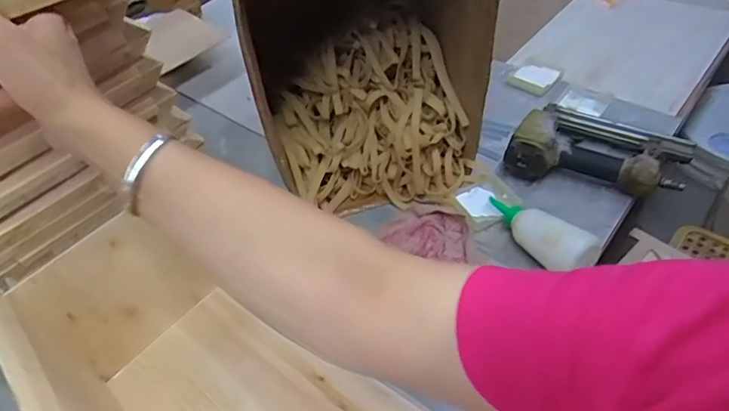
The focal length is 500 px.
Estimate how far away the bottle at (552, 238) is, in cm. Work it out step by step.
Endpoints: (490, 202), (600, 253)
True span ≈ 15.4 cm
Apparent span = sqrt((600 - 490)^2 + (253 - 202)^2) = 121 px
Depth = focal length * true span / apparent span = 500 * 15.4 / 121 = 63.6 cm
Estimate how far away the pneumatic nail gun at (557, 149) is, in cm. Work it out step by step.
Endpoints: (509, 140), (685, 186)
True span ≈ 26.0 cm
Apparent span = sqrt((685 - 509)^2 + (186 - 140)^2) = 182 px
Depth = focal length * true span / apparent span = 500 * 26.0 / 182 = 71.4 cm
